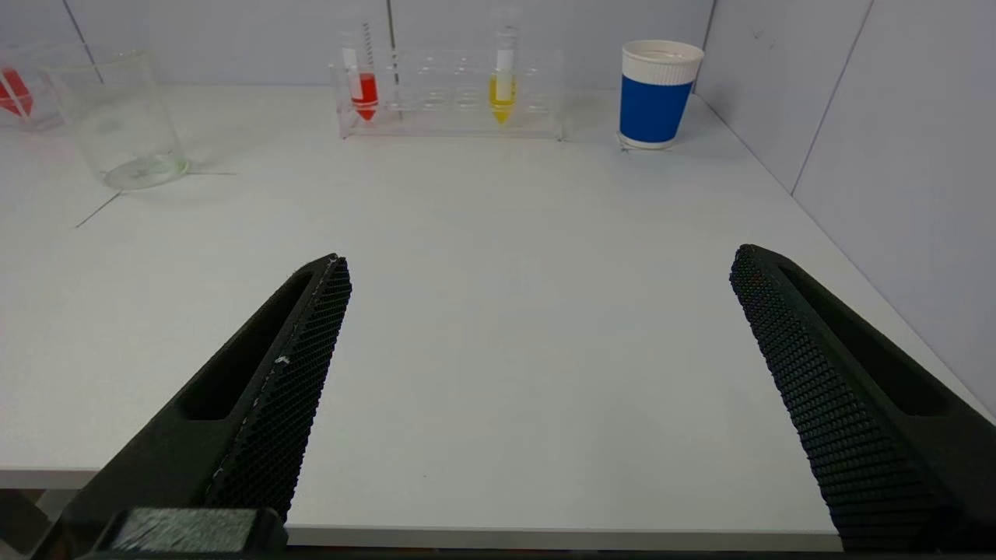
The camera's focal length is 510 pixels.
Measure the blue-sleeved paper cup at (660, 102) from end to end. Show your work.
True span ~ 10.8 cm
Edge pixels: (658, 148), (663, 40)
Span in the image = sqrt((663 - 658)**2 + (148 - 40)**2) = 108 px
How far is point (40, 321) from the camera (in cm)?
30.8
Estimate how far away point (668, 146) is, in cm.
52.5
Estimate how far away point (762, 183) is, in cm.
46.6
